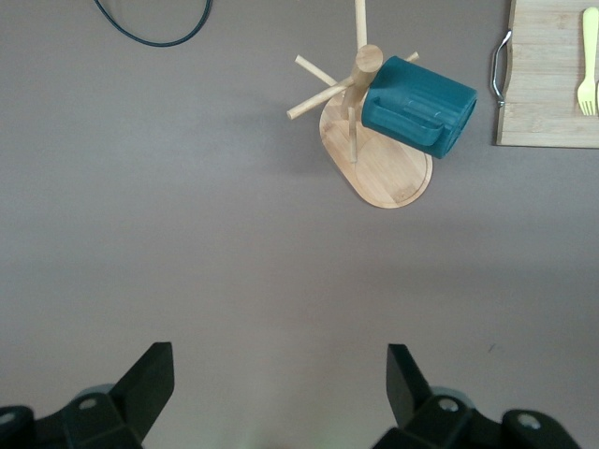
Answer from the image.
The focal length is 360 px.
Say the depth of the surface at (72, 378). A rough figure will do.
28 inches
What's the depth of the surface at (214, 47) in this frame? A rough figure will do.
24 inches
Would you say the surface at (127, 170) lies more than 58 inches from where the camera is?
no
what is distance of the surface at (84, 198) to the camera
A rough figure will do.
26 inches
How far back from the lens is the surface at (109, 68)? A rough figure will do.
24 inches
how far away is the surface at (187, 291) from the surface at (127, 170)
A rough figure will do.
9 inches
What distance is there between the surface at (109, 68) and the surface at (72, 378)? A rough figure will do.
23 inches
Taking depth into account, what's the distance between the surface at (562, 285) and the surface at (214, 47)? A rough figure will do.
29 inches
